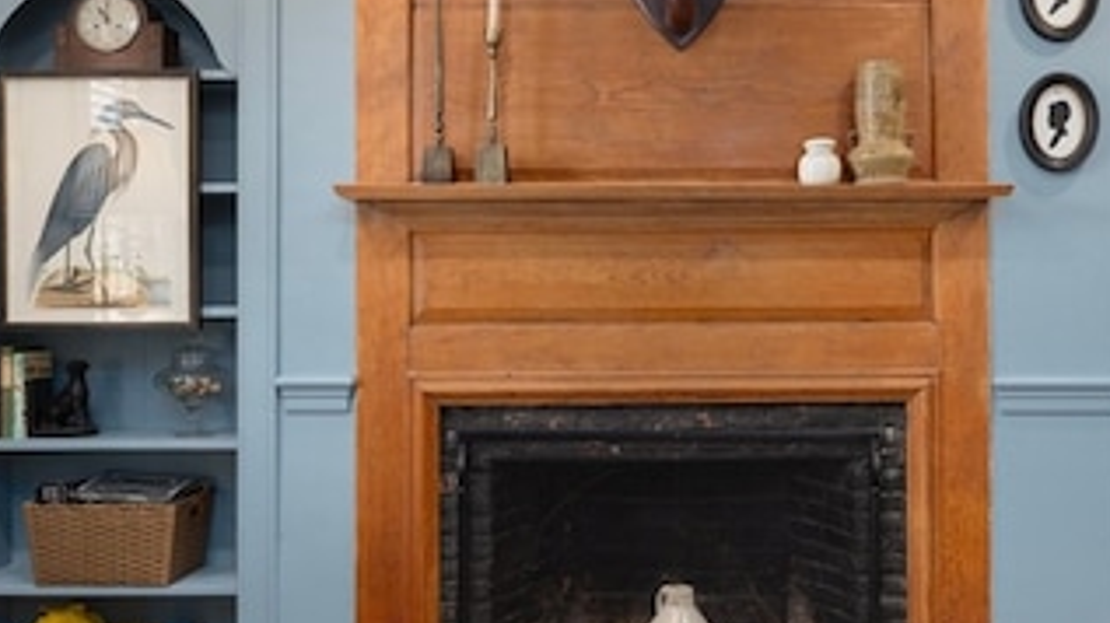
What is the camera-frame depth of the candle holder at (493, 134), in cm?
310.2
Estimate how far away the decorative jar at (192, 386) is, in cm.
341.8
